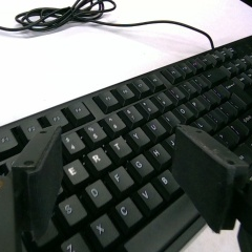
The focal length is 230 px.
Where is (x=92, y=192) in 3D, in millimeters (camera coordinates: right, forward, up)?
(-20, 138, -41)

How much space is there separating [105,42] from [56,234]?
0.734ft

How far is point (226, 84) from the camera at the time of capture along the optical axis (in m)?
0.254

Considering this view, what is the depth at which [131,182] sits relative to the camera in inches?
5.95

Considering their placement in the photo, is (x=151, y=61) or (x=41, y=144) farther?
(x=151, y=61)

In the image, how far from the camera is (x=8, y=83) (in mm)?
194

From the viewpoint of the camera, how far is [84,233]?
127 millimetres

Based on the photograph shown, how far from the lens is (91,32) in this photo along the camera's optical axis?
0.279 metres

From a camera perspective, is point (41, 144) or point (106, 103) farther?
point (106, 103)

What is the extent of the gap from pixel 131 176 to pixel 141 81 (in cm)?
9.4

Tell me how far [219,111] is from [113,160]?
121mm

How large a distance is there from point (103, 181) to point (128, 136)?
41mm

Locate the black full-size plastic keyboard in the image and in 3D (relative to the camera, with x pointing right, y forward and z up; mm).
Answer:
(151, 130), at (20, 182, -4)

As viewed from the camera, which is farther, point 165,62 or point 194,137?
point 165,62

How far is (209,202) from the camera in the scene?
0.084m

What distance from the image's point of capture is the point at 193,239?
6.44 inches

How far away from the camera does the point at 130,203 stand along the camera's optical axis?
0.470 feet

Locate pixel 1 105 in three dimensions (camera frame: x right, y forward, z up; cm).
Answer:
(-10.3, 17.8, 1.7)
